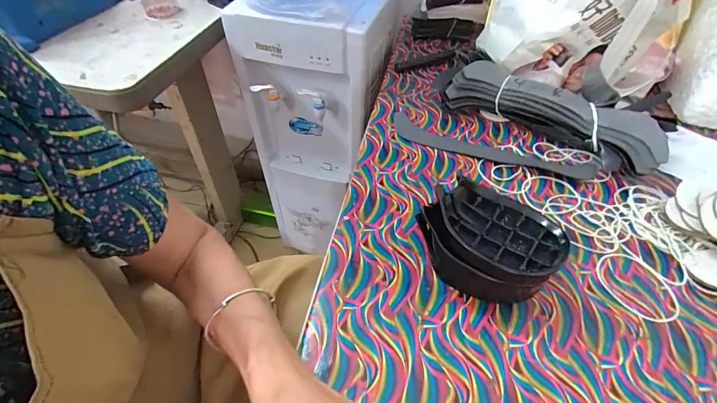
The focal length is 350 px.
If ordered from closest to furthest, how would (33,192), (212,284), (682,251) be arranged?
(33,192)
(212,284)
(682,251)

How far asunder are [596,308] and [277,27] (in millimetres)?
655

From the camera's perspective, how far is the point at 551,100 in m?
0.51

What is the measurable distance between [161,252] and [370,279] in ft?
0.67

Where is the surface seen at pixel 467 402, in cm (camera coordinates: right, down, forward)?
(9.4, 17.3, 29.7)

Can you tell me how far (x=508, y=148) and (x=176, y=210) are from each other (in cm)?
45.6

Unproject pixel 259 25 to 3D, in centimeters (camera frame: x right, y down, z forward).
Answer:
(-18.8, -33.5, 66.0)

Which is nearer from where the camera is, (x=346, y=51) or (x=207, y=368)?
(x=207, y=368)

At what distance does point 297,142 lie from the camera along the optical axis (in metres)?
0.87

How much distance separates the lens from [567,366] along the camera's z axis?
319mm

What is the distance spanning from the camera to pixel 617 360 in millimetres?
324

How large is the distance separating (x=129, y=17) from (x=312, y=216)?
62.5cm

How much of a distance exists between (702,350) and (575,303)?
0.11 m

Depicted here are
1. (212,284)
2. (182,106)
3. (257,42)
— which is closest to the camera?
(212,284)

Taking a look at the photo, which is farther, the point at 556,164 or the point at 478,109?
the point at 478,109

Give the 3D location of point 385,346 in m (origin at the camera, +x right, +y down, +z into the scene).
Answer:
(0.026, 0.137, 0.326)

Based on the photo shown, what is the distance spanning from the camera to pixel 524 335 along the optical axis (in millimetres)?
336

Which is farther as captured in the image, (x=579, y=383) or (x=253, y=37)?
(x=253, y=37)

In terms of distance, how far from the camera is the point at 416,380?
1.017ft

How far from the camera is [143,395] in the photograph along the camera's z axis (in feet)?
1.06

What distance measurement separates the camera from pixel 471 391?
303mm

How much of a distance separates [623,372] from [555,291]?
86 millimetres

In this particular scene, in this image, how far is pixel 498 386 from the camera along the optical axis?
1.006 feet
